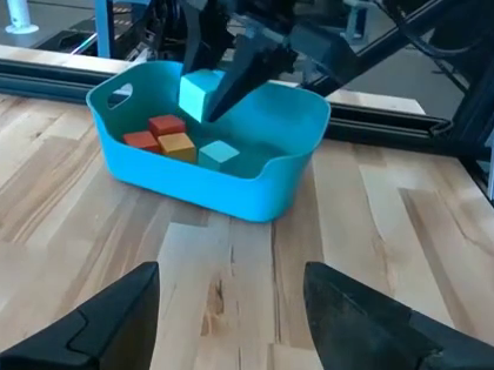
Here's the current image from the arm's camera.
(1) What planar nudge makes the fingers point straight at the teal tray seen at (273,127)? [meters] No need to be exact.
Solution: right by 0.07 m and up by 0.00 m
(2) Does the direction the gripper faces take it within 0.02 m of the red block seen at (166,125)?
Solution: nope
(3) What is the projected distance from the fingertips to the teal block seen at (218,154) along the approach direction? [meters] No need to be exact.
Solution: 0.27 m
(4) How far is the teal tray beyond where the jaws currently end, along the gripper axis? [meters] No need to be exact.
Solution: 0.32 m
